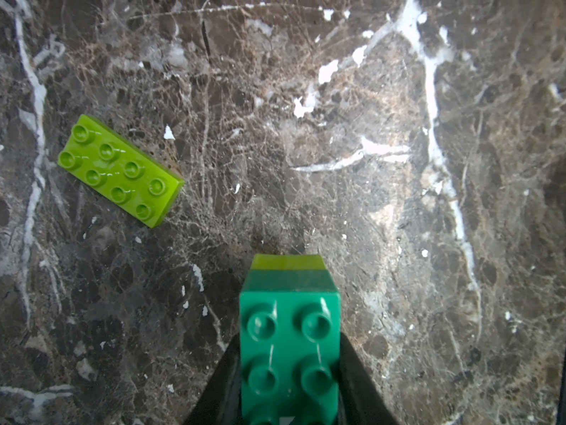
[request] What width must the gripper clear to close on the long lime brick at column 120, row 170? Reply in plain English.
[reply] Side to side, the width of the long lime brick at column 120, row 170 is about 3.3 cm.
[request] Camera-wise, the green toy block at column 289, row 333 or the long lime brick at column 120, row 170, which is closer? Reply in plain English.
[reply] Comparing how far the green toy block at column 289, row 333 and the long lime brick at column 120, row 170 are from the camera, the nearer is the green toy block.
